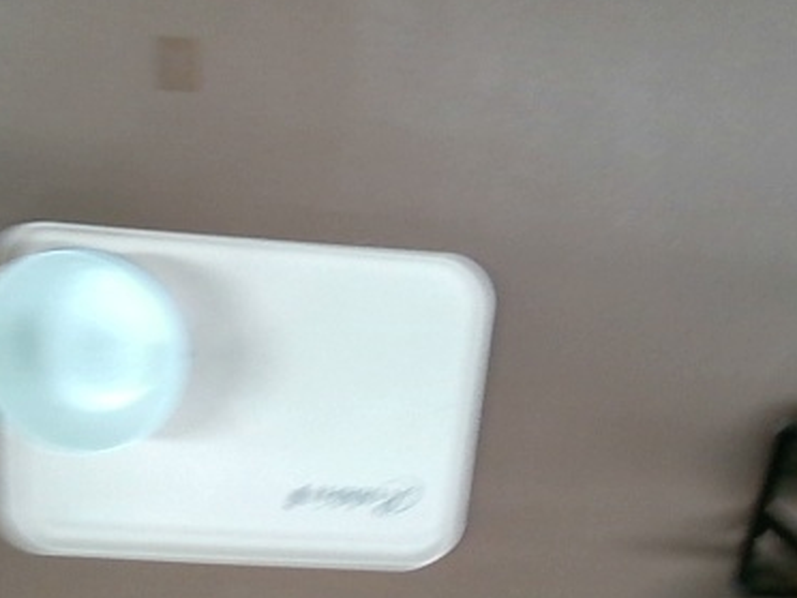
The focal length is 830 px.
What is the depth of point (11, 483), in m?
0.545
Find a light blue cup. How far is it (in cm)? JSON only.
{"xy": [76, 354], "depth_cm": 50.6}
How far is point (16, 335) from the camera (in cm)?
48.5
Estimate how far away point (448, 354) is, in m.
0.543
